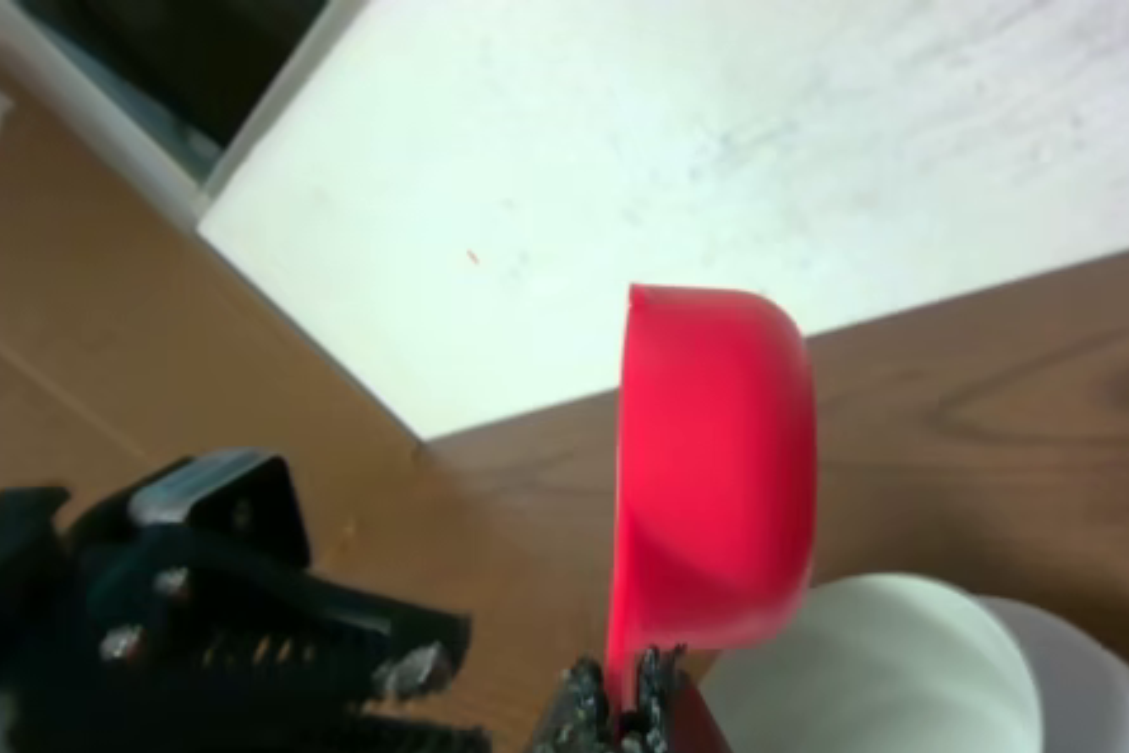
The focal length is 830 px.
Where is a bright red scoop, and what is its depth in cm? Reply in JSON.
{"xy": [719, 422], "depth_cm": 10.1}
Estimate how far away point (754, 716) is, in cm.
29.2
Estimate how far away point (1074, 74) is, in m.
0.382
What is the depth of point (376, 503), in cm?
99.7
